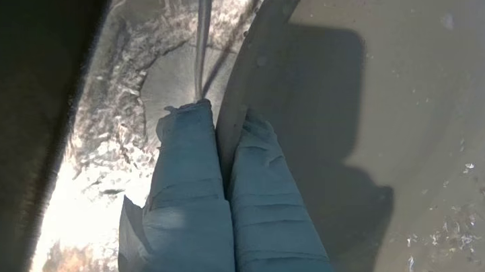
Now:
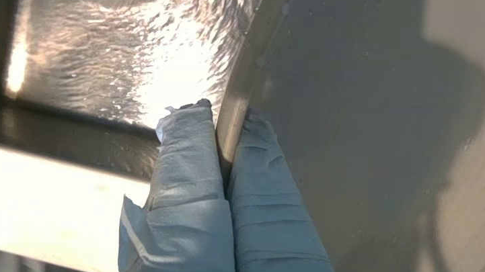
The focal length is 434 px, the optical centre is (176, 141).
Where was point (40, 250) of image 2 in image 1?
out of view
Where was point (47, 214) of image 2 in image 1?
out of view
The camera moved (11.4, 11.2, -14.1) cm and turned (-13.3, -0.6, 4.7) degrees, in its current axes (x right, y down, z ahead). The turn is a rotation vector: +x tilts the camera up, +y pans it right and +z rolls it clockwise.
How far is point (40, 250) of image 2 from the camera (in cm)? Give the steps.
Same point in image 1: out of view, so can't triangulate
Depth by eye: about 40.8 cm
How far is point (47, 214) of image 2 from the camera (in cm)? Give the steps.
Same point in image 1: out of view, so can't triangulate
Depth by eye: about 40.3 cm
